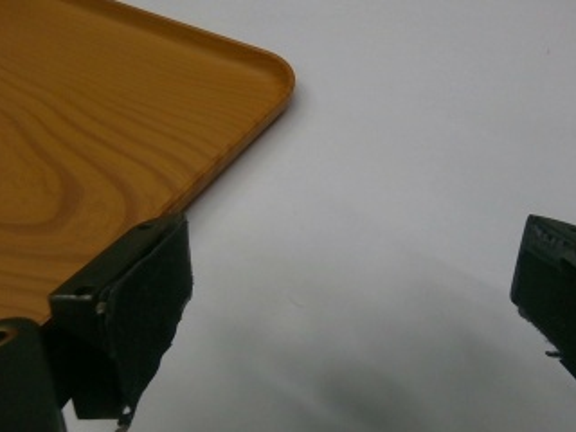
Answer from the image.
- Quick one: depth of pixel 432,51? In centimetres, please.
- 25.4 centimetres
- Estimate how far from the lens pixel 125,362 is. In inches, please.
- 2.6 inches
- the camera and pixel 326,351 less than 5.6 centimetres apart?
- nope
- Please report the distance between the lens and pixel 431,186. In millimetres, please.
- 180 millimetres
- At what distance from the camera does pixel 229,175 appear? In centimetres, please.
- 18.8 centimetres
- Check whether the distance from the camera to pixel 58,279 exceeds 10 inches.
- nope
